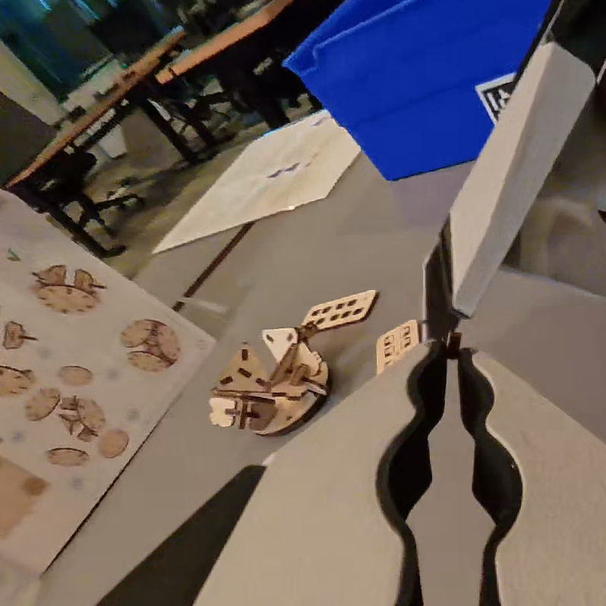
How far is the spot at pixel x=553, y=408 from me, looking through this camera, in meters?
approx. 0.101 meters

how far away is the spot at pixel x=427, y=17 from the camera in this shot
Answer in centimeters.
approx. 36.1 centimeters

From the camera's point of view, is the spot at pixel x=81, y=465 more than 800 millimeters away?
no

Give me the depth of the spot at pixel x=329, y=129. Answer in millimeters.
approx. 703 millimeters

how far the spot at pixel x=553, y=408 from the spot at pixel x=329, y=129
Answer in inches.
approx. 24.9 inches

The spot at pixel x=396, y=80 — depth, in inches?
approx. 16.1 inches

